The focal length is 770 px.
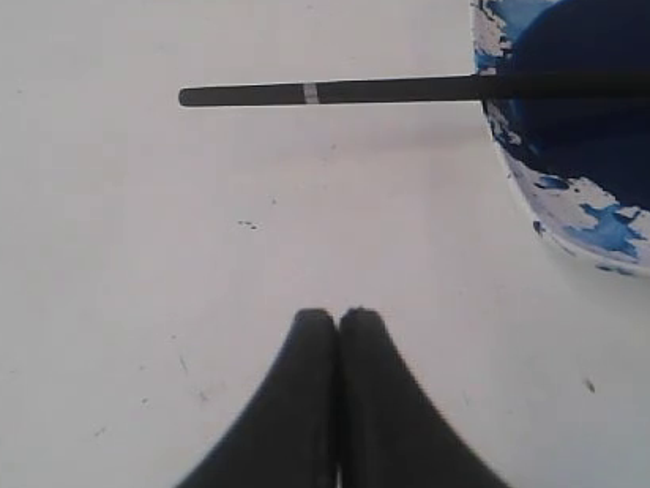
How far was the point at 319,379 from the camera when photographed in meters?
0.095

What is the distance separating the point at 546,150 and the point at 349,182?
0.280 feet

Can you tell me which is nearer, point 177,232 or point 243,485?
point 243,485

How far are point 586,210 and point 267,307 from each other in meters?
0.129

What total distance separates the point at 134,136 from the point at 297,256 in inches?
4.61

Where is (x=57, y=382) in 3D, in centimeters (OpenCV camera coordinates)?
(-9.4, 4.8, 28.3)

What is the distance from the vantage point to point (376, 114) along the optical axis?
36.6cm

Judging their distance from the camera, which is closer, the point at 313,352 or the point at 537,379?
the point at 313,352

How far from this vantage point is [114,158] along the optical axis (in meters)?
0.363

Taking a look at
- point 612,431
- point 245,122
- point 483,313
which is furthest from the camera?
point 245,122

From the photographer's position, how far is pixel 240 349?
284 millimetres

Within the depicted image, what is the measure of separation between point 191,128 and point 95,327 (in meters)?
0.117

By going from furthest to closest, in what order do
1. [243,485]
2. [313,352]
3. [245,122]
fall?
[245,122]
[313,352]
[243,485]

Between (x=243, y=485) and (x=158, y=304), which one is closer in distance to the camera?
(x=243, y=485)

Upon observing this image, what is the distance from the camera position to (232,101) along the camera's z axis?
0.332m

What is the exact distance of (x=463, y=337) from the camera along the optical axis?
27.8 cm

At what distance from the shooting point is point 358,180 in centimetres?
33.6

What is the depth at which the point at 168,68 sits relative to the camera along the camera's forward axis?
41.1 cm

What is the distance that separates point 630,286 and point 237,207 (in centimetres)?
15.8

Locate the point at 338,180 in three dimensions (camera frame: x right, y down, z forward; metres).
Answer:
(0.006, -0.027, 0.337)

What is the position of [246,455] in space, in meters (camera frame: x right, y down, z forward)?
(-0.008, 0.021, 0.080)

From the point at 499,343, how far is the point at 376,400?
19.3 centimetres

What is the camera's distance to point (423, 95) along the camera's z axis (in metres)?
0.329
